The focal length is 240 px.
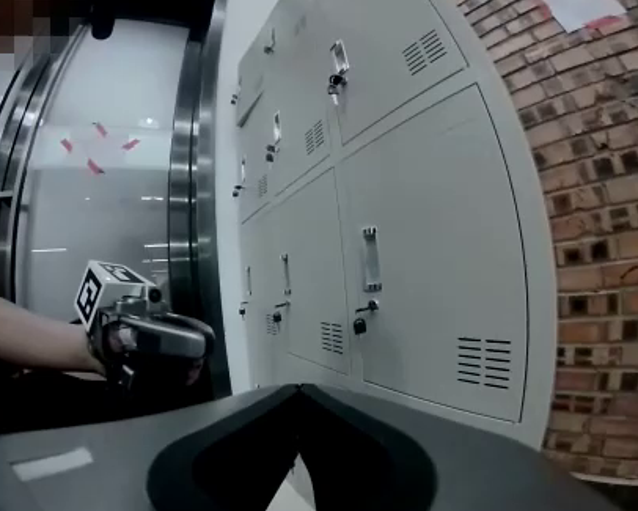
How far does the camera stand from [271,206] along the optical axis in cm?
67.6

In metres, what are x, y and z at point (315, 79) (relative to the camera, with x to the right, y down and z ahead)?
(-0.005, -0.437, 0.523)

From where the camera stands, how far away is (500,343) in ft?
0.78

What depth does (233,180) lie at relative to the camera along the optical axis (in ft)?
2.91

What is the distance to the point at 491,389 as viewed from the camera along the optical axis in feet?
0.77

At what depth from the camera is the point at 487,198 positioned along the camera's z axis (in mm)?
258

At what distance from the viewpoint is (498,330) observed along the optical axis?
24.0 centimetres

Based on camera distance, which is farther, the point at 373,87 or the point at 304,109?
the point at 304,109

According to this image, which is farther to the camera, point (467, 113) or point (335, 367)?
point (335, 367)

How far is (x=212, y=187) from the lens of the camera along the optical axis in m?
0.85

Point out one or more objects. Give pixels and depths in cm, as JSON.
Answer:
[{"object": "lockers", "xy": [431, 258], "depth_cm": 31.8}]

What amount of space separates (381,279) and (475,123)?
0.27 m

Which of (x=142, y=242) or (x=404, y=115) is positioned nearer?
(x=404, y=115)

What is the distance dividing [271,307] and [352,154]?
1.527ft

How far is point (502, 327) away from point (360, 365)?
25.2cm

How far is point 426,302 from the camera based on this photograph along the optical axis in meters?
0.32

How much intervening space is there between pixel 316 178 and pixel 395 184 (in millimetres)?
207

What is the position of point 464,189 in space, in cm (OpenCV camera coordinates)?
(18.8, -8.8, 28.2)
